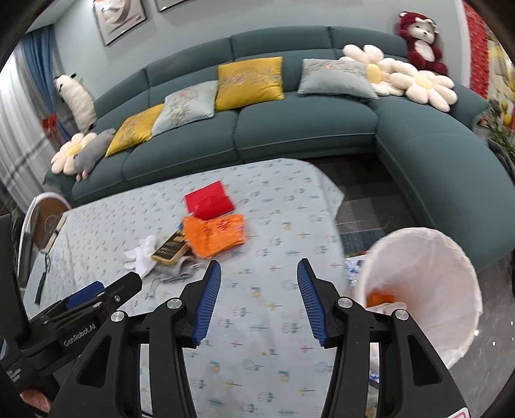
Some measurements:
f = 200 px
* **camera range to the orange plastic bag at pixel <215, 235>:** 34.5 centimetres
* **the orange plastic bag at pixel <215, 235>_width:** 10.2 centimetres
